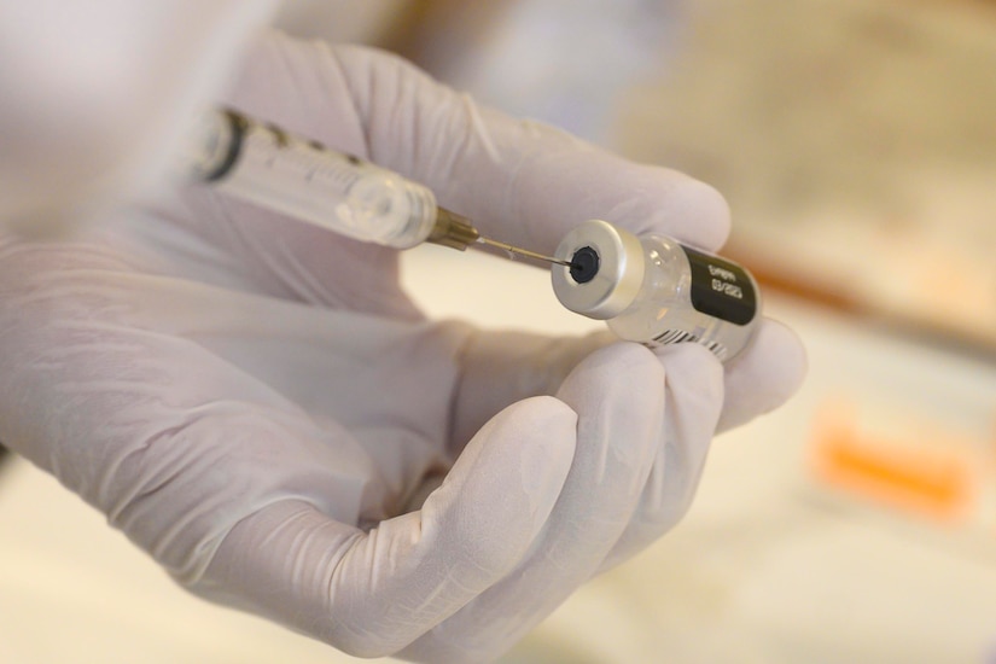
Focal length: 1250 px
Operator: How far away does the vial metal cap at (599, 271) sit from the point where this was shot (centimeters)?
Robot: About 16.4 cm from the camera.
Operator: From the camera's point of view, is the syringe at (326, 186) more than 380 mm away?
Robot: no
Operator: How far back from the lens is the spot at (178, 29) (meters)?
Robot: Looks like 0.127 m.
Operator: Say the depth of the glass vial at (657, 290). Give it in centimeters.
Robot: Around 17.0 cm.
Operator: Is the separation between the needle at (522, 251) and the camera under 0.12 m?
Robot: no
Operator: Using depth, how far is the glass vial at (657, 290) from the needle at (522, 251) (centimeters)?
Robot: Estimated: 2.1 cm.
